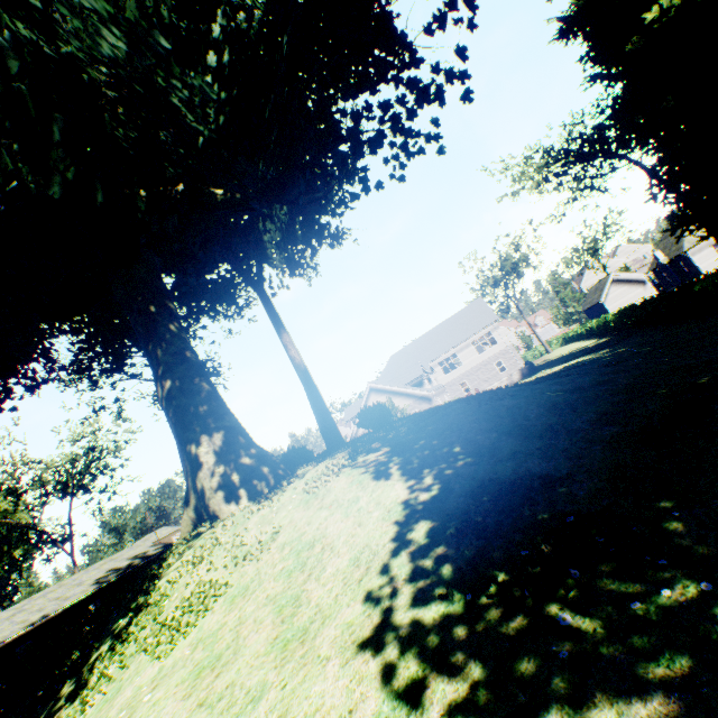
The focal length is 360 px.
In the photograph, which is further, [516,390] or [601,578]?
[516,390]

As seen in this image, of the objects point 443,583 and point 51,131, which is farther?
point 51,131

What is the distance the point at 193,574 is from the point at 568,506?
8.38 metres

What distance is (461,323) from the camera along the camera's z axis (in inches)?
1928

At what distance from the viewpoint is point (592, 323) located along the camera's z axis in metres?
43.2

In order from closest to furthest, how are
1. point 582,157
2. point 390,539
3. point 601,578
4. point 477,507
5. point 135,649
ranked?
point 601,578 < point 477,507 < point 390,539 < point 135,649 < point 582,157

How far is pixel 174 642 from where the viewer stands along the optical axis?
6.25 meters

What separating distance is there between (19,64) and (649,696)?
13064mm

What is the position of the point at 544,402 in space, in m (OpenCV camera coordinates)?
(4.65, 1.08, 8.99)

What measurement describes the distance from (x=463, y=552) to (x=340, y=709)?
215 cm

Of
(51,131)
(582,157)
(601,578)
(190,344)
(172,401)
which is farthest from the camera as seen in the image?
(582,157)

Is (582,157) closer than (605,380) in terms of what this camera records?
No

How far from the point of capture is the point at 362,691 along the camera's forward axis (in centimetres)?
330

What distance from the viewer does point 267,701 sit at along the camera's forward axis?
381 centimetres

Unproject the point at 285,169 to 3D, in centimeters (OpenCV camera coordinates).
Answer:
(-223, -573, 1089)

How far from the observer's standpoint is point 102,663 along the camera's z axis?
7.10 metres

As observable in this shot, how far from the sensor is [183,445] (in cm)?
1216

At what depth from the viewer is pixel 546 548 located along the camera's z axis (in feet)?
12.7

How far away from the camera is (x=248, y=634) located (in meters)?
5.29

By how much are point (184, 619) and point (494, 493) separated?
20.5 ft

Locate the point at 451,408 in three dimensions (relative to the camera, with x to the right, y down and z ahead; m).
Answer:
(2.87, 1.55, 11.15)

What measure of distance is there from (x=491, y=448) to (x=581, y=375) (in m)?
5.65

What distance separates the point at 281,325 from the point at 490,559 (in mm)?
14994
